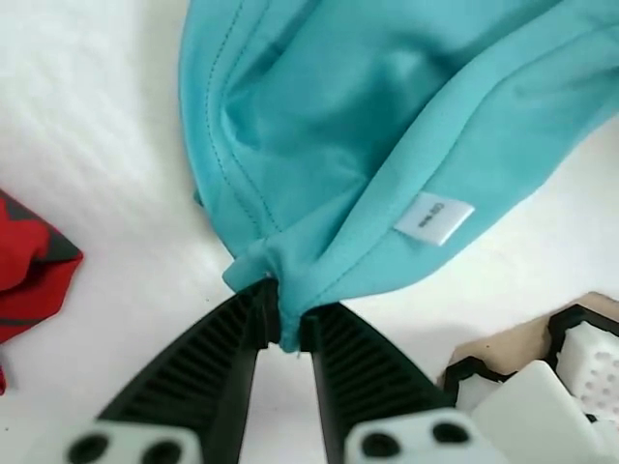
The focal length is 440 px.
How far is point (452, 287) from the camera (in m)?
0.19
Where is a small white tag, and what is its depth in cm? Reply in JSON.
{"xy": [430, 213], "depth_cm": 14.4}
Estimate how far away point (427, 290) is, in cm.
19.2
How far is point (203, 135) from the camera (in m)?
0.14
